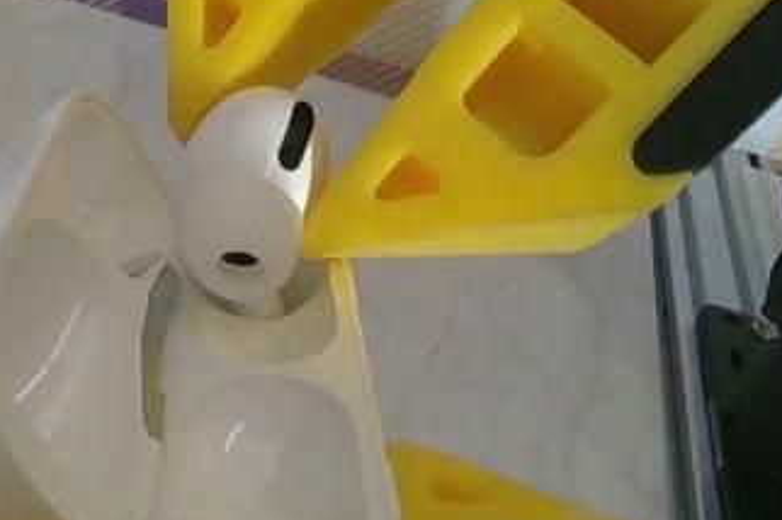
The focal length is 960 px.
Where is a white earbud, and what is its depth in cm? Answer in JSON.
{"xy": [256, 171], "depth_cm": 9.4}
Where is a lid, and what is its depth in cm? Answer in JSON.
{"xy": [13, 421], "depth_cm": 6.0}
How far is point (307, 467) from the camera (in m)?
0.075
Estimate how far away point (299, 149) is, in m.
0.096
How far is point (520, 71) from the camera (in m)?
0.093
